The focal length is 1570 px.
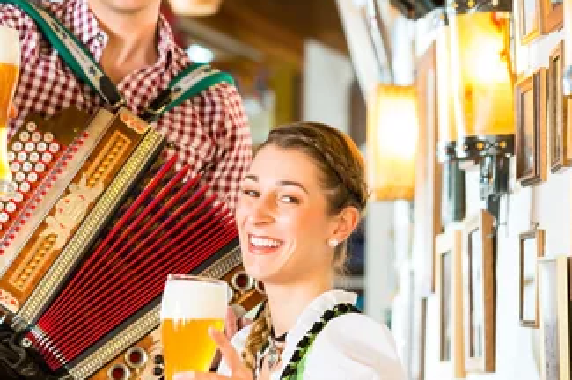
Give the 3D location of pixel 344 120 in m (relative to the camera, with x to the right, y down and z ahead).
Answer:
(0.56, -0.67, 15.24)

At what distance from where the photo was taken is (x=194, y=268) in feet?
9.11

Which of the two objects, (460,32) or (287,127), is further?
(460,32)

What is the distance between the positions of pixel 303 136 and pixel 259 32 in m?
13.1

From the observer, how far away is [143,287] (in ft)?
9.00

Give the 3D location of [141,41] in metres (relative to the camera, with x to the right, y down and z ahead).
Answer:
(-0.27, -0.28, 2.97)

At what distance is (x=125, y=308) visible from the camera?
8.93 feet

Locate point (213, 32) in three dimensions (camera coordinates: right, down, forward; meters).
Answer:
(-0.73, -1.58, 15.78)

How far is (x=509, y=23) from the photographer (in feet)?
9.79

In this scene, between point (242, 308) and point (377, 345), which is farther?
point (242, 308)

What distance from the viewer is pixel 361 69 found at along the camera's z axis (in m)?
5.88

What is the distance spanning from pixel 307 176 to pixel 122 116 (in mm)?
481

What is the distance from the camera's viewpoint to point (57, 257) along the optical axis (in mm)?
2694

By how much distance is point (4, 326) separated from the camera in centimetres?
270

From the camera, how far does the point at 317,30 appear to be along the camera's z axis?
44.0 ft

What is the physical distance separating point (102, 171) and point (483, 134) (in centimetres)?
71

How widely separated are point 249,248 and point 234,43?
46.3ft

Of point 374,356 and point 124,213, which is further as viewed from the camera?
point 124,213

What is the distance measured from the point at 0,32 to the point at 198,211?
2.02ft

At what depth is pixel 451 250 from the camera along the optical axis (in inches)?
144

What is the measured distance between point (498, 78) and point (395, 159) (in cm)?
172
